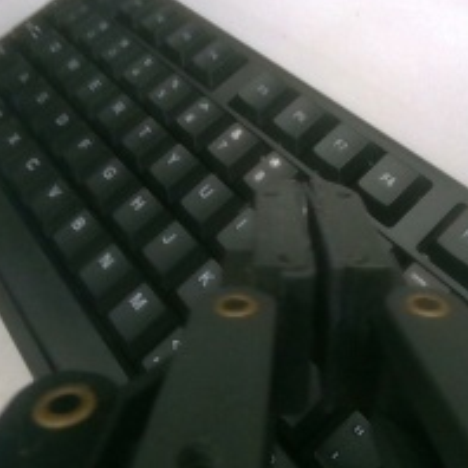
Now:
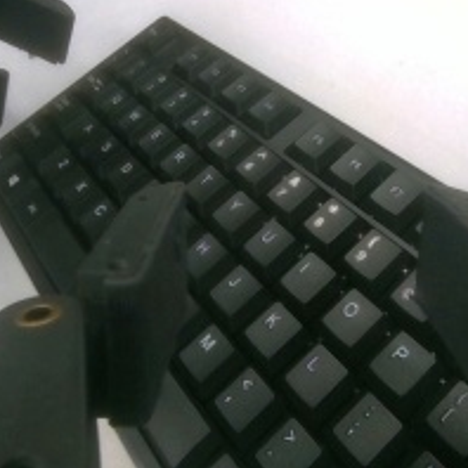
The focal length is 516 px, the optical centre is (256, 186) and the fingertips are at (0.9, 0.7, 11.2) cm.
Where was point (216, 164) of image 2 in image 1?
[156, 116]
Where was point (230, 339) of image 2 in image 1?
[163, 299]
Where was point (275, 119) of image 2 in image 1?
[219, 69]
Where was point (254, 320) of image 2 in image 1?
[187, 278]
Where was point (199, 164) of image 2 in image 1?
[139, 116]
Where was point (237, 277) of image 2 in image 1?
[172, 234]
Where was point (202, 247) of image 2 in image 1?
[137, 202]
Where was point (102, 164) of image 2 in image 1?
[37, 115]
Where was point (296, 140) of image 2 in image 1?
[240, 90]
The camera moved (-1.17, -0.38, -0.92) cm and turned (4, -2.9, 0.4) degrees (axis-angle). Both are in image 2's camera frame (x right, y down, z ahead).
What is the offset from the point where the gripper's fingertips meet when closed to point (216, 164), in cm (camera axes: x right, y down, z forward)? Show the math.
Match in image 1: (156, 116)
Lens distortion: small
Without the rotation = (156, 116) rotated by (-4, 2.9, -0.4) degrees = (183, 153)
Shift in x = 183 − 216 = -33 px
Pixels from centre = 183 − 256 = -73 px
Depth = (focal length × move right − pixels from centre × move ahead) / shift = (516 × (-1.17) − (-73) × (-0.92)) / (-33) = (-603.72 − 67.16) / (-33) = -670.88 / (-33) = 20.3 cm
Right of the camera = (x − centre x) × depth / focal length = (216 − 256) × 20.3 / 516 = -1.6 cm
Down from the camera = (y − centre y) × depth / focal length = (164 − 186) × 20.3 / 516 = -0.9 cm
From the fingertips = (right, down, depth) − fingertips = (-1.6, -0.9, 20.3) − (0.9, 0.7, 11.2) = (-2.5, -1.6, 9.1) cm
Between the fingers? no
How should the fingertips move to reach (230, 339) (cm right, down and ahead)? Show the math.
Match in image 1: (163, 299)
Lens distortion: small
Without the rotation = (163, 299) rotated by (-4, 2.9, -0.4) degrees = (189, 337)
Shift in x = 189 − 230 = -41 px
Pixels from centre = 189 − 256 = -67 px
Depth = (focal length × move right − pixels from centre × move ahead) / shift = (516 × (-1.17) − (-67) × (-0.92)) / (-41) = (-603.72 − 61.64) / (-41) = -665.36 / (-41) = 16.2 cm
Right of the camera = (x − centre x) × depth / focal length = (230 − 256) × 16.2 / 516 = -0.8 cm
Down from the camera = (y − centre y) × depth / focal length = (339 − 186) × 16.2 / 516 = 4.8 cm
From the fingertips = (right, down, depth) − fingertips = (-0.8, 4.8, 16.2) − (0.9, 0.7, 11.2) = (-1.7, 4.1, 5.0) cm
Between the fingers? no
